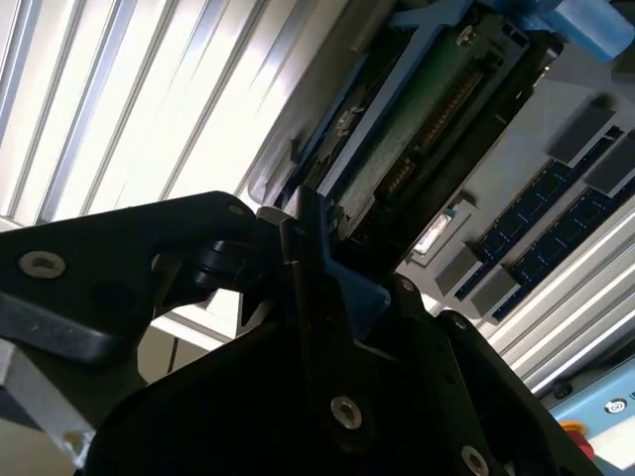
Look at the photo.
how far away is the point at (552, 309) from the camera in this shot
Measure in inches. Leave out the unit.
12.2

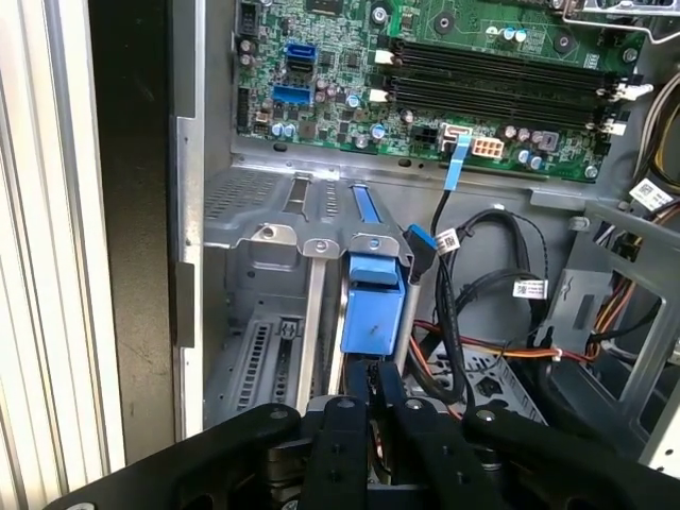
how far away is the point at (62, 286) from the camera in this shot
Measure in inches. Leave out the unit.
5.1

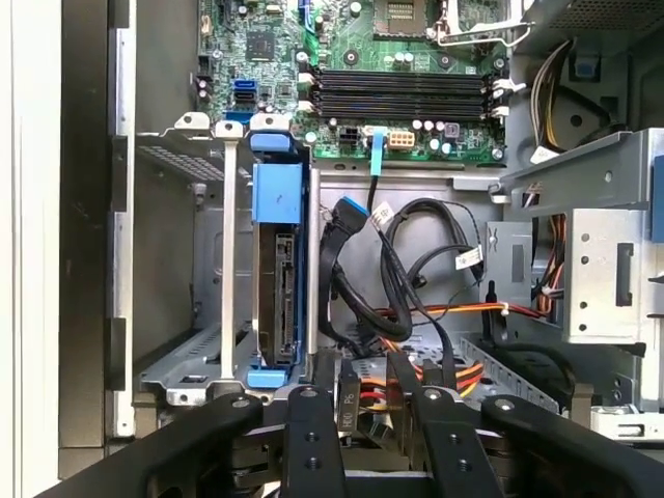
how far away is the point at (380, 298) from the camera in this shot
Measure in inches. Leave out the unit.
13.4

